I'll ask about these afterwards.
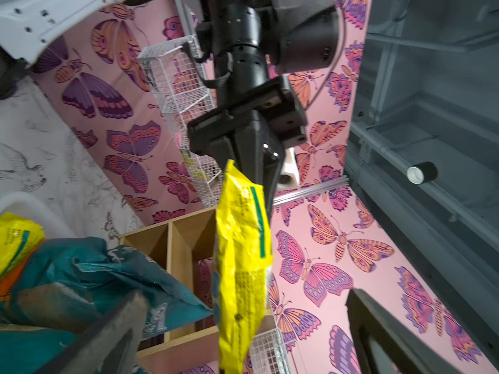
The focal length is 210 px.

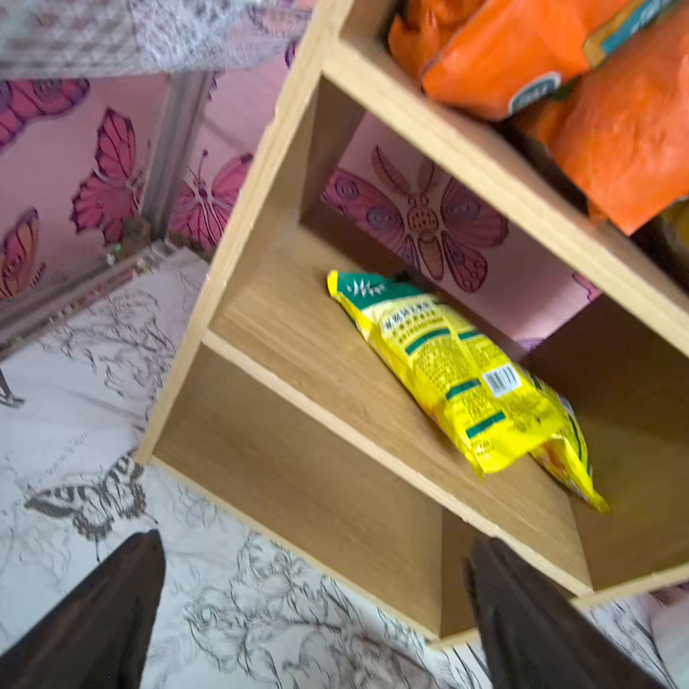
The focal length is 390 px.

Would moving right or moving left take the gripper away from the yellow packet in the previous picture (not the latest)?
right
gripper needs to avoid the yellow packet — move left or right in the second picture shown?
left
